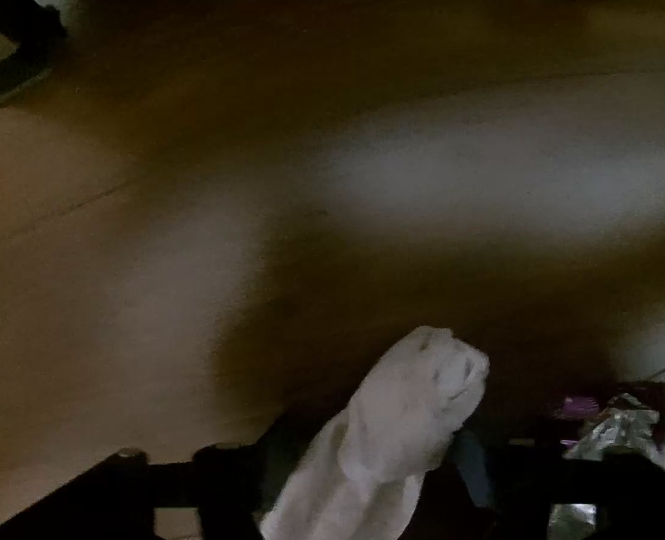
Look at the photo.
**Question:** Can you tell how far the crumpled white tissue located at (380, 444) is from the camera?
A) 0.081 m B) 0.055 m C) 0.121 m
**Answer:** C

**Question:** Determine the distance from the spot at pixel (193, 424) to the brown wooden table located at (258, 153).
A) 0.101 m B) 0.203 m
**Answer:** A

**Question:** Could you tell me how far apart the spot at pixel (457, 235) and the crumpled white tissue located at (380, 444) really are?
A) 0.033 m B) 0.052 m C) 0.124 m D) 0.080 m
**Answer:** D

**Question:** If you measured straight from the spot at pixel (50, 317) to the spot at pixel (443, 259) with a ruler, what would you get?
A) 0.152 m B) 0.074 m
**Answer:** A

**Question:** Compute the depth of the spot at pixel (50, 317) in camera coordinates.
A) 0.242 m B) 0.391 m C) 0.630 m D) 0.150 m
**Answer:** D

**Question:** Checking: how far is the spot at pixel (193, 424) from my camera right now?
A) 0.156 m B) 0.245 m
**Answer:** A

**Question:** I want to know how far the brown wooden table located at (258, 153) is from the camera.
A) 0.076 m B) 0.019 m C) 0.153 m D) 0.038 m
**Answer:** C

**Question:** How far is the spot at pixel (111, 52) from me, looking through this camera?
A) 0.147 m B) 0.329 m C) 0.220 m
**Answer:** A

